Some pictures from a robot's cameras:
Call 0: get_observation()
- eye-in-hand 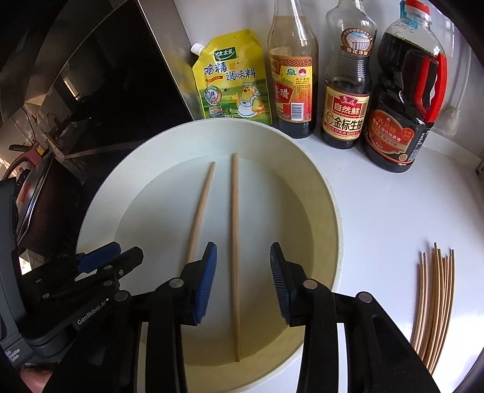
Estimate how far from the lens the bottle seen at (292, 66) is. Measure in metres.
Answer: It's roughly 0.17 m from the lens.
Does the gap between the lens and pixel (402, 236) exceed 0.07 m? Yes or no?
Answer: yes
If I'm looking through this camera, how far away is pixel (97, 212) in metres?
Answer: Depth: 0.20 m.
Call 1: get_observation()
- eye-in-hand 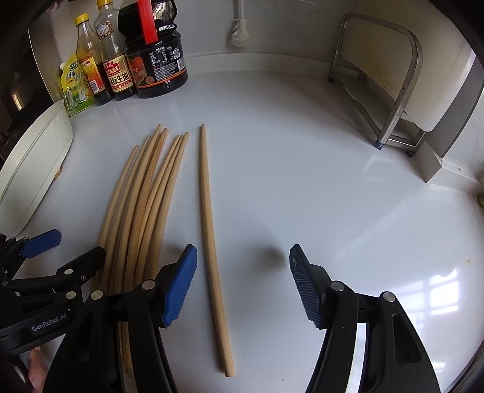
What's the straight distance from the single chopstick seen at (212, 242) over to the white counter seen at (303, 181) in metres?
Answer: 0.10 m or so.
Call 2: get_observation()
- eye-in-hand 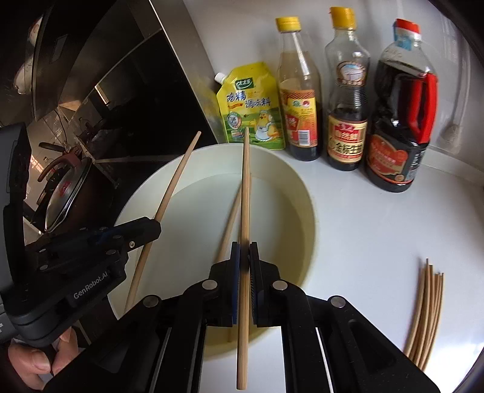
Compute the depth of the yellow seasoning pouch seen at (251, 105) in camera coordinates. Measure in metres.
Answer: Roughly 0.32 m from the viewpoint.
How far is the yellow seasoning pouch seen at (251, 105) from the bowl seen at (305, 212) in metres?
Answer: roughly 0.24 m
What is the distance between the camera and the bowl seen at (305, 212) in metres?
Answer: 0.20 m, roughly.
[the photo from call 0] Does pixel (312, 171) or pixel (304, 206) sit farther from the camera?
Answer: The more distant is pixel (304, 206).
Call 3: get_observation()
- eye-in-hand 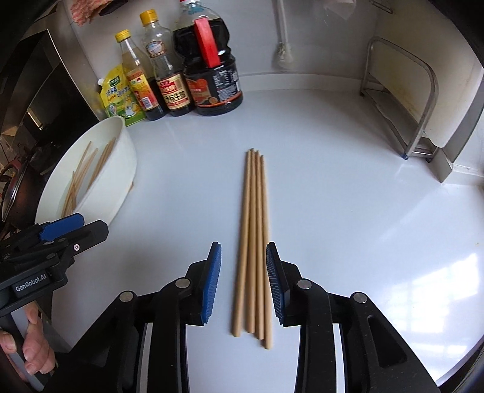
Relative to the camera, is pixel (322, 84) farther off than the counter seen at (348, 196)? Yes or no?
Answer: yes
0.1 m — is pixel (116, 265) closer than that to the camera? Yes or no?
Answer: no
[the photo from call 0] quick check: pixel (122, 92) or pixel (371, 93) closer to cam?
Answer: Pixel (371, 93).
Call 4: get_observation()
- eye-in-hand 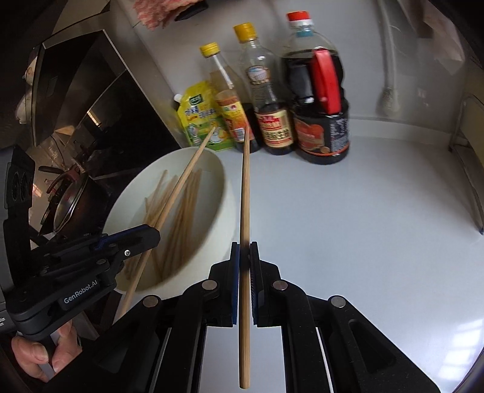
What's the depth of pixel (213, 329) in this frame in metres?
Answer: Maybe 0.21 m.
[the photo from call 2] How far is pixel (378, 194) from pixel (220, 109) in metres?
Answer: Around 0.33 m.
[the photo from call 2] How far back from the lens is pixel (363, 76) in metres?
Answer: Looks like 0.15 m.
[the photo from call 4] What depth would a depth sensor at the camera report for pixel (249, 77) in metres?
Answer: It's 0.24 m away.
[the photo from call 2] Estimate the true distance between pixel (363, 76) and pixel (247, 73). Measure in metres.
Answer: Somewhere around 0.21 m.
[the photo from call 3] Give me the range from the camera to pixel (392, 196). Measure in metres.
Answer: The camera is 0.20 m from pixel (392, 196).
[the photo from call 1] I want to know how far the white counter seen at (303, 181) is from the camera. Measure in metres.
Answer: It's about 0.16 m away.
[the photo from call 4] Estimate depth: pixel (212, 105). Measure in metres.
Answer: Its depth is about 0.37 m.
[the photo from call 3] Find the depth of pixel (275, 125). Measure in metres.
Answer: I'd say 0.29 m.
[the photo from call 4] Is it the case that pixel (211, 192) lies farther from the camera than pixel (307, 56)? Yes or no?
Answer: yes
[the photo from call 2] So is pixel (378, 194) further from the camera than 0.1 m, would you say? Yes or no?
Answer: yes
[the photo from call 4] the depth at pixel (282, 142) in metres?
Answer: Pixel (282, 142) sits about 0.33 m away.
